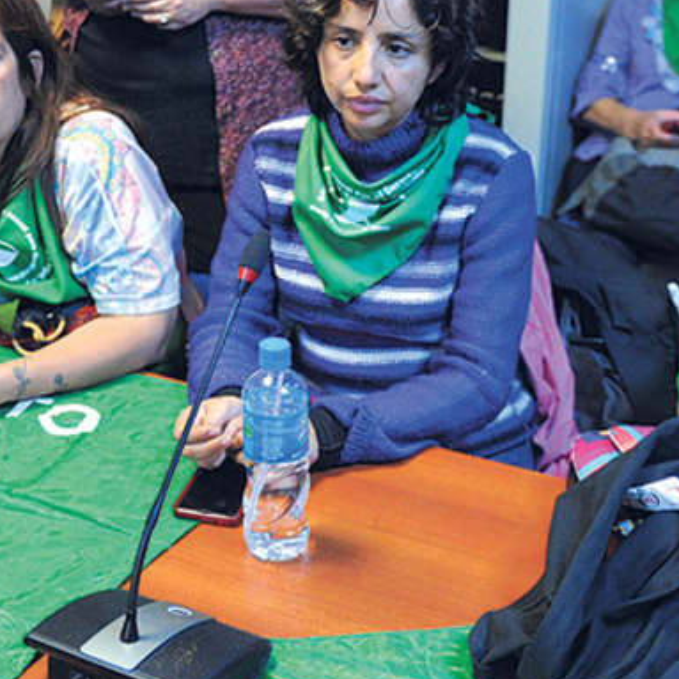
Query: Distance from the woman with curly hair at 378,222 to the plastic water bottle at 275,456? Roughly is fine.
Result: Looks like 0.3 meters.
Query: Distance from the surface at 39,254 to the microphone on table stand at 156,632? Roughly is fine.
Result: Looks like 0.7 meters.
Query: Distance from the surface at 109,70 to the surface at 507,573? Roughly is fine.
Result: Looks like 1.2 meters.
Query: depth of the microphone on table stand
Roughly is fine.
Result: That's 1.4 meters.
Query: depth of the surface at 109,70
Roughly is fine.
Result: I'd estimate 2.4 meters.
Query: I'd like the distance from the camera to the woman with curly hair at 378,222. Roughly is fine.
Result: Roughly 1.8 meters.
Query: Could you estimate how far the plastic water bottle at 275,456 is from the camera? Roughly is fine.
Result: I'd say 1.6 meters.
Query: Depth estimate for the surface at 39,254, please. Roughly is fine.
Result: I'd say 2.0 meters.
